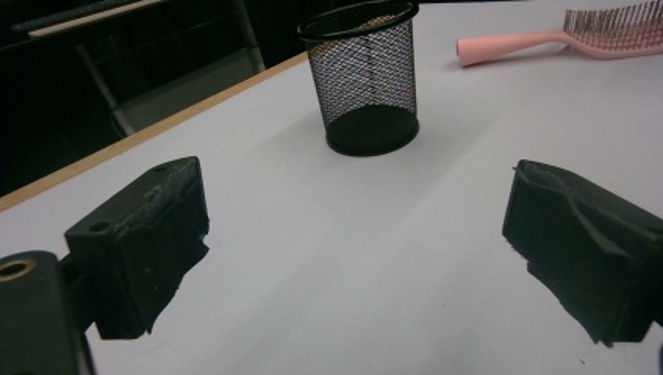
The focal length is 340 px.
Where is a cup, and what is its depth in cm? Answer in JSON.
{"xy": [368, 77], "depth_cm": 25.3}
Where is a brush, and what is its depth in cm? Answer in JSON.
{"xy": [546, 39], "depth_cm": 36.2}
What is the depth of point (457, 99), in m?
0.33
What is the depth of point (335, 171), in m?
0.27
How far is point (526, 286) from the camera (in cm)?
16.2
